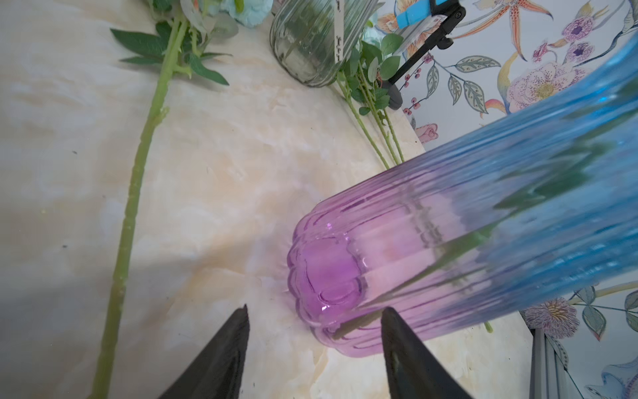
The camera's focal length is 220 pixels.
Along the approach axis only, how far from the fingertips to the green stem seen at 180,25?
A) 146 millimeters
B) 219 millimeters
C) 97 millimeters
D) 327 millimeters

A

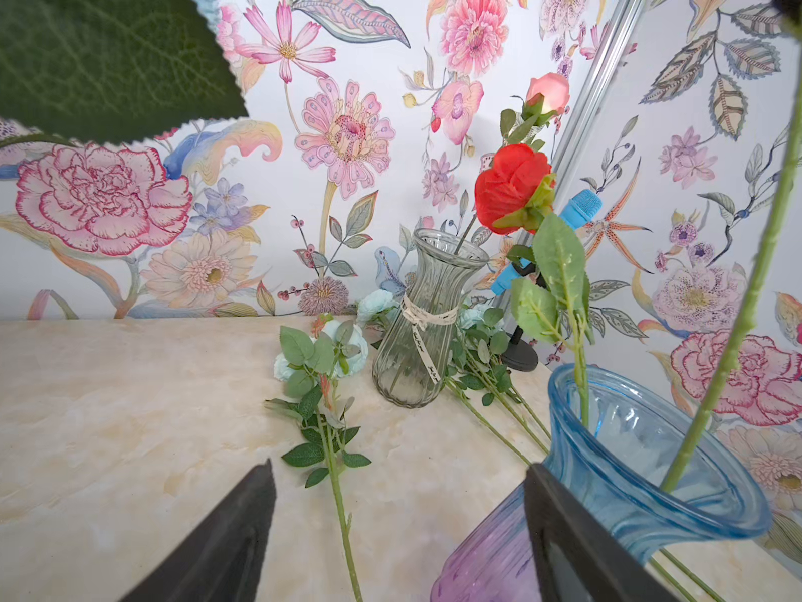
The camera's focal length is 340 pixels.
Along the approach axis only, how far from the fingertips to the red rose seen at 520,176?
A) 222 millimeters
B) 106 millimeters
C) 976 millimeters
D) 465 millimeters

A

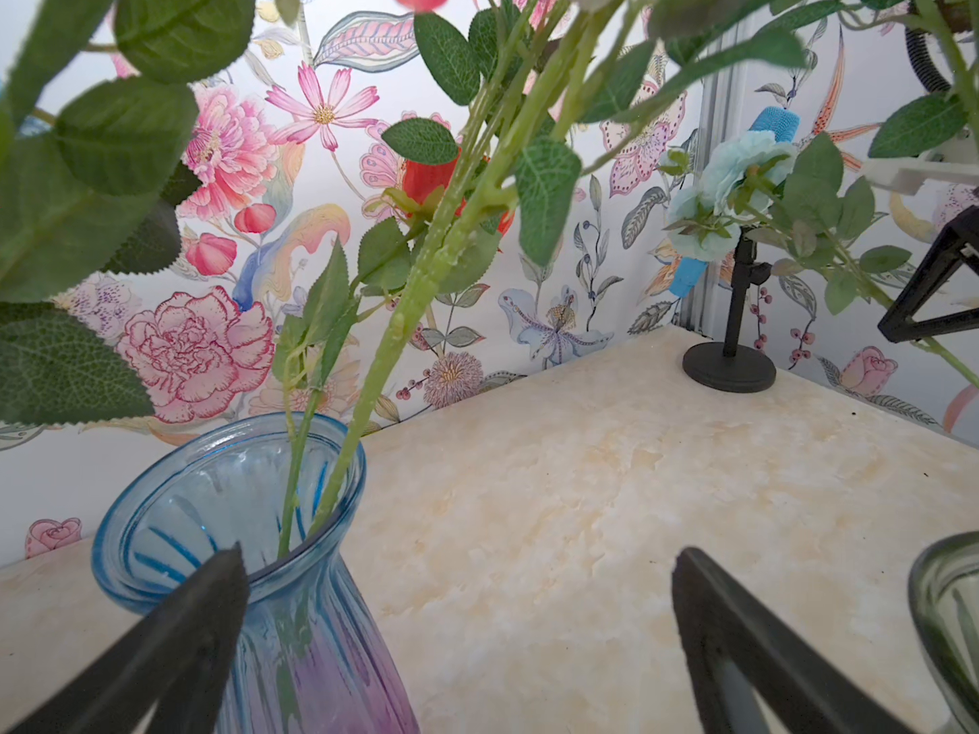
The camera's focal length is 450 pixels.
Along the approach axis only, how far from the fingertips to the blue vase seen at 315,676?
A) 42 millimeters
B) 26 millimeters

A

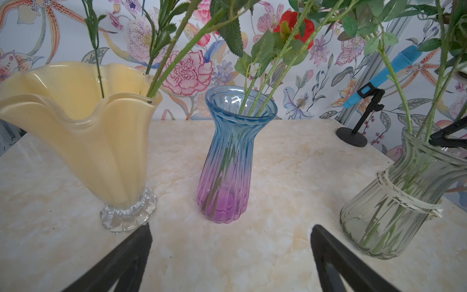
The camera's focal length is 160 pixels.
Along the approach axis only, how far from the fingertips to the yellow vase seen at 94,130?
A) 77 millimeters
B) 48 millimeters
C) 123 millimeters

A

